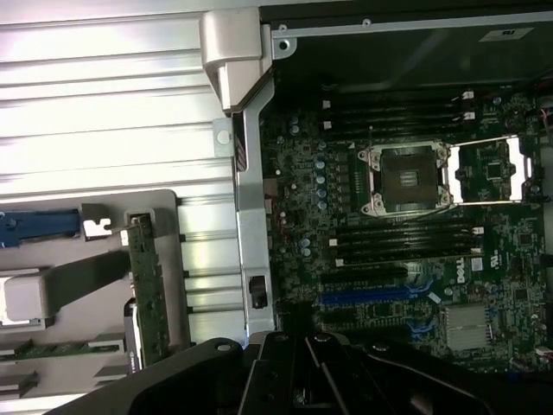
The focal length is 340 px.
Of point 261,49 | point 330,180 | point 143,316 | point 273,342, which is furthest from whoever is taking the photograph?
point 330,180

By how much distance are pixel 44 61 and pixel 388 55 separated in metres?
0.357

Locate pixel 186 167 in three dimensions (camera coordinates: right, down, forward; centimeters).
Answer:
(-9.7, -4.8, 36.7)

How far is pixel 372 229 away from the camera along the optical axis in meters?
0.351

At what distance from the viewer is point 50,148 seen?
0.368m

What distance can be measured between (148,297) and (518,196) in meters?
0.350

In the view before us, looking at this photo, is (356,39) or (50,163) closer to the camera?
(356,39)

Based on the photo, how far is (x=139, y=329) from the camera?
0.950 feet

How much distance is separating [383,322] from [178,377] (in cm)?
31.3

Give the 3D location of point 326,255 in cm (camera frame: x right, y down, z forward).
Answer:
(5.2, 4.5, 35.3)

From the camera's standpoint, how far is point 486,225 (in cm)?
35.5

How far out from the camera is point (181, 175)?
368 mm

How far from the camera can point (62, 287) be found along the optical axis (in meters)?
0.246

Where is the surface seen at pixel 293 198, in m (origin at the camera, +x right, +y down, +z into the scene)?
(0.018, -0.014, 0.351)

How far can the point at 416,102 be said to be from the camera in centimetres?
34.9

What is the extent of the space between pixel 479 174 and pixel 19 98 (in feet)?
1.645

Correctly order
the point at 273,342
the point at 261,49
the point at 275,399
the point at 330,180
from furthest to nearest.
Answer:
1. the point at 330,180
2. the point at 261,49
3. the point at 273,342
4. the point at 275,399

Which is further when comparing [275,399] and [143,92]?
[143,92]

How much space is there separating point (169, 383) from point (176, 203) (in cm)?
30.1

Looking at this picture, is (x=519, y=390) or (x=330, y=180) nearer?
(x=519, y=390)

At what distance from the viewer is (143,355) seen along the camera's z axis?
29.1 centimetres

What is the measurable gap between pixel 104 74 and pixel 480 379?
1.360 feet

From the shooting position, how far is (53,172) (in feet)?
1.209
